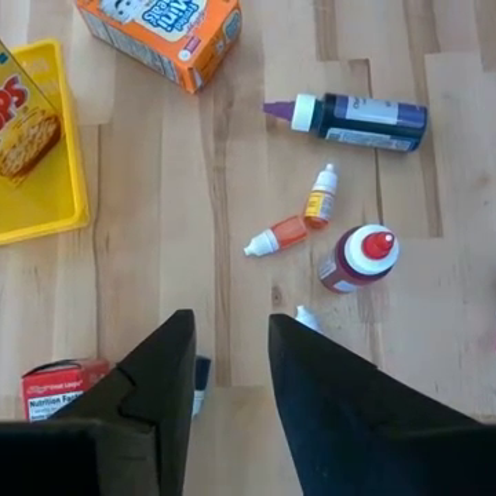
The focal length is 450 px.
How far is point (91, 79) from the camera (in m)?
0.400
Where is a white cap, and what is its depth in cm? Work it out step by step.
Pixel: (305, 102)
Edge pixels: (300, 130), (307, 94)
Size in the image = √((307 - 300)² + (130 - 94)²) = 37 px
True size ≈ 2.7 cm
Distance from the camera = focal length × true size / size in the image = 450 × 2.7 / 37 = 32.8 cm
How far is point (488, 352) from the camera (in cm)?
31.9
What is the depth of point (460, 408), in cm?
31.5
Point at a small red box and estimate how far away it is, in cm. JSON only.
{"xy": [57, 380], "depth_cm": 27.9}
